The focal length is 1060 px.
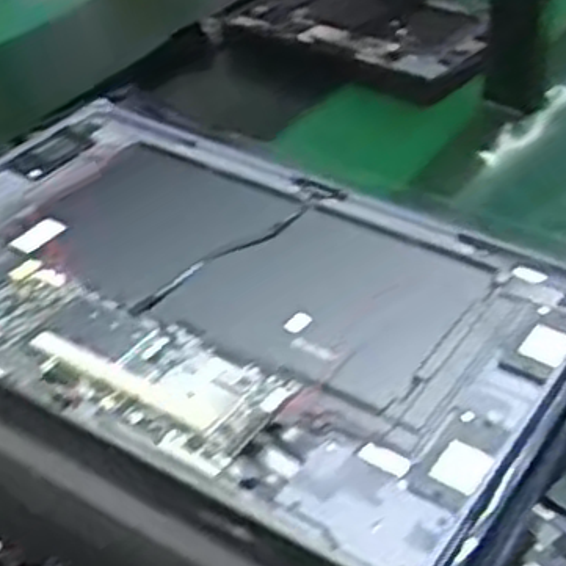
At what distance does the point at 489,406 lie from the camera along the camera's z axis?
0.35 metres

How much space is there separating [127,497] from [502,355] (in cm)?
13.8

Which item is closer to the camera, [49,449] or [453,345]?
[49,449]

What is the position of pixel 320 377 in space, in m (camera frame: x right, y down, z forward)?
(0.013, 0.032, 0.363)

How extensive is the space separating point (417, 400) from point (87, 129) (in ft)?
0.73

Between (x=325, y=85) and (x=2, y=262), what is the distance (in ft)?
1.70

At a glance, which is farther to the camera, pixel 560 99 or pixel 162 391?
pixel 560 99

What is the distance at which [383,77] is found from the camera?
0.83 m

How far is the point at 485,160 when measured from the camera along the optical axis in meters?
0.77

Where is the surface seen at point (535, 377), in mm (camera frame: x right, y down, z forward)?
(85, 32, 360)

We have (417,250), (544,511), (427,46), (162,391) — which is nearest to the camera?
(162,391)

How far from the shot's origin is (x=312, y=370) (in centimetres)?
36.6

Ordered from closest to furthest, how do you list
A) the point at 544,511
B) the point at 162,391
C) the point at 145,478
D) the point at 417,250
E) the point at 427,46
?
the point at 145,478
the point at 162,391
the point at 417,250
the point at 544,511
the point at 427,46

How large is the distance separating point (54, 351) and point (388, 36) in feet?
1.93

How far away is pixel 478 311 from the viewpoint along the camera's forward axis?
0.39m

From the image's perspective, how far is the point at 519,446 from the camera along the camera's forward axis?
0.35m

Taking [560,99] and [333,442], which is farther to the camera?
[560,99]

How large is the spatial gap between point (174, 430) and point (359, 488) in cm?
6.2

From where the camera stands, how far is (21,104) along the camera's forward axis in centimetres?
119.5

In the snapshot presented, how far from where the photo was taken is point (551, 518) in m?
0.48

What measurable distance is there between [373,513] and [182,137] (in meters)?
0.23

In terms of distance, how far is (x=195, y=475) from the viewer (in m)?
0.32

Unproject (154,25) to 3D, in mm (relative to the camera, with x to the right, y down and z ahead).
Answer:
(-192, -384, 1563)
